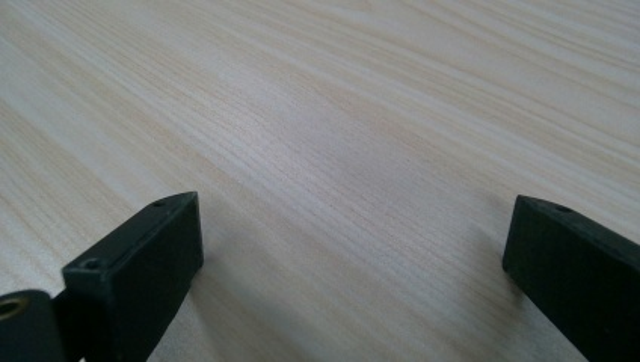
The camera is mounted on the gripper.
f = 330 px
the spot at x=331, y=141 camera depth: 11.9 centimeters
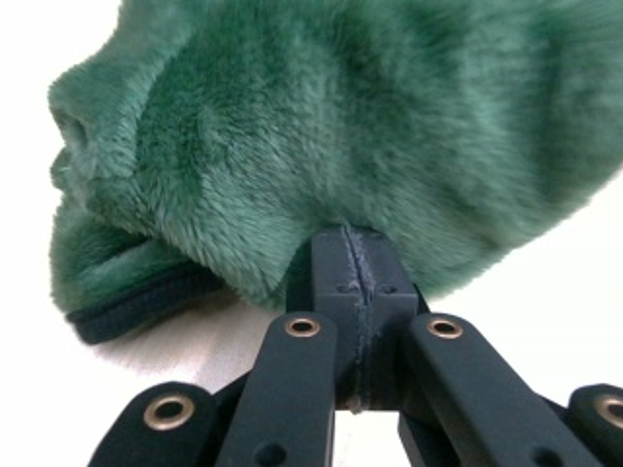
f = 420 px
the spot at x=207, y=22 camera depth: 11.5 centimeters
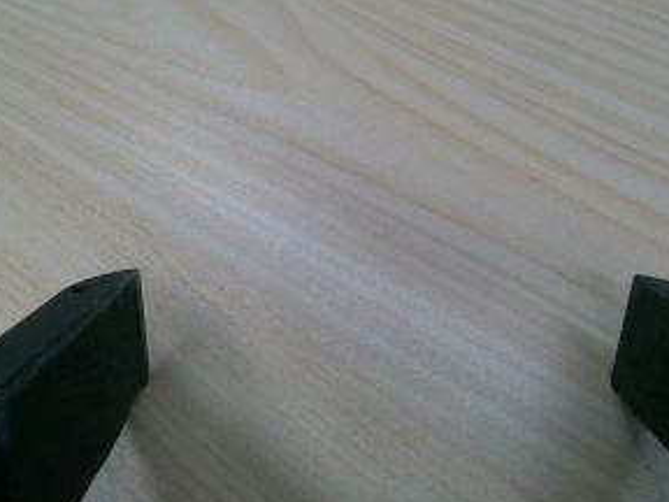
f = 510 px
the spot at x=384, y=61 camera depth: 13.8 centimeters
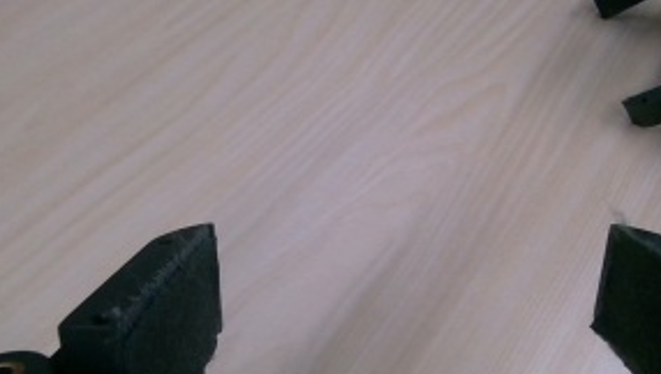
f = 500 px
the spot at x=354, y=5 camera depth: 33.4 centimeters
